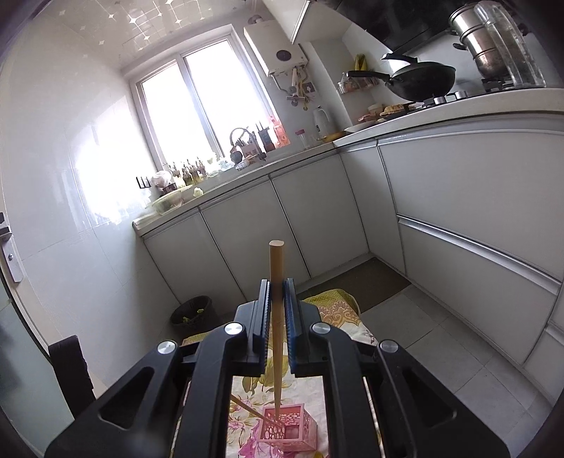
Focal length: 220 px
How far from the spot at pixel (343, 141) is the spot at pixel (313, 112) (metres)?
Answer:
0.70 meters.
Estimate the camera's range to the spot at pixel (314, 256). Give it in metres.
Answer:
1.23 meters.
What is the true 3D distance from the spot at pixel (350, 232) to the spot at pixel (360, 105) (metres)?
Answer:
0.89 meters.
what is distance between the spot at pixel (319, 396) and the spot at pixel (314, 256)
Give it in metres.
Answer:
0.90 meters.
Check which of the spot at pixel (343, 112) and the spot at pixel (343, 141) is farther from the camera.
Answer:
The spot at pixel (343, 112).
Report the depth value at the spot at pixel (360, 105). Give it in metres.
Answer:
1.24 meters.
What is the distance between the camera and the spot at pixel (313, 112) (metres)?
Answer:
1.46 meters.
